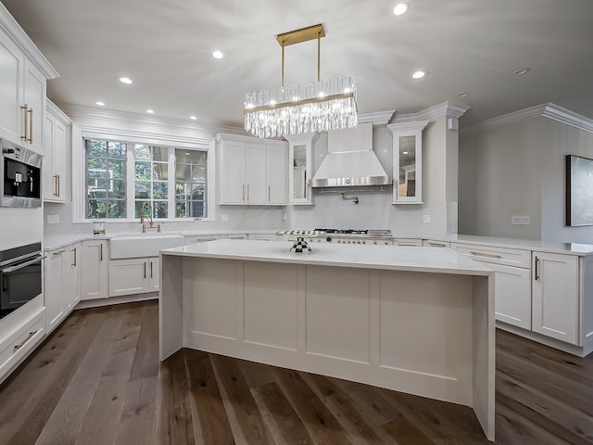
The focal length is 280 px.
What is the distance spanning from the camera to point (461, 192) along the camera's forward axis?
4.69 metres

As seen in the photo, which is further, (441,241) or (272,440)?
(441,241)

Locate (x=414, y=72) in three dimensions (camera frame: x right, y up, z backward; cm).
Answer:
(119, 151, -279)

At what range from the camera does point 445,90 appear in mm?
3180

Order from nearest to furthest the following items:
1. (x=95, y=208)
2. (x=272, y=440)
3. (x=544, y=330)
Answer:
(x=272, y=440), (x=544, y=330), (x=95, y=208)

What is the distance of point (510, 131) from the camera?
4.05 m

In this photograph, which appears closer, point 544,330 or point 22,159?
point 22,159

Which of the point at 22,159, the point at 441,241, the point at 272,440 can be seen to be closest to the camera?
the point at 272,440

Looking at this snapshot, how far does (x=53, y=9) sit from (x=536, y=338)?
4.68 m

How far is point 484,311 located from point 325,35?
222 centimetres

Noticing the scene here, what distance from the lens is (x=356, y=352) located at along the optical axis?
189 centimetres

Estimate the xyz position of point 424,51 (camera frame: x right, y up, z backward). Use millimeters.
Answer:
(1119, 1490, -2414)

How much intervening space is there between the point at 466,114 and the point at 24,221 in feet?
16.5

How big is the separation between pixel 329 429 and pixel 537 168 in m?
4.33

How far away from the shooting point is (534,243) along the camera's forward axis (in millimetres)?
2779

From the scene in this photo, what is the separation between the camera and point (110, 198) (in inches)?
156

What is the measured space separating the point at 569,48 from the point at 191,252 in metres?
3.55

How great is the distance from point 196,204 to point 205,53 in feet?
8.27

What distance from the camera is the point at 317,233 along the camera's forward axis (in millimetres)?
3715

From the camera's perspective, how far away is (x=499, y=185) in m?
4.19

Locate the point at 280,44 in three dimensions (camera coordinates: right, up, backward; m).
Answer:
(-0.14, 1.48, -2.31)

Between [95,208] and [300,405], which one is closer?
[300,405]

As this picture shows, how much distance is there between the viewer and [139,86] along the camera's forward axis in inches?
123
